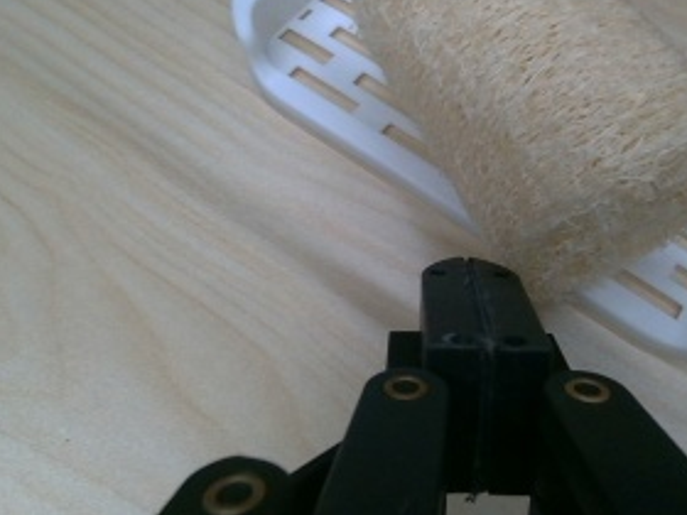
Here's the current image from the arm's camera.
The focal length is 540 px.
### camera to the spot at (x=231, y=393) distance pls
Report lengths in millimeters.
Roughly 119 mm

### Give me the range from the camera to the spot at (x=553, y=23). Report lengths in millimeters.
Roughly 90 mm

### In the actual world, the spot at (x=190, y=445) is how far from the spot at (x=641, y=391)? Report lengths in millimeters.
Roughly 98 mm

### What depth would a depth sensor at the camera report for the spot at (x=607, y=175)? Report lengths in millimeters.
Roughly 85 mm

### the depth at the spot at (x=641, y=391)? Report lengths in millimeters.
Roughly 111 mm

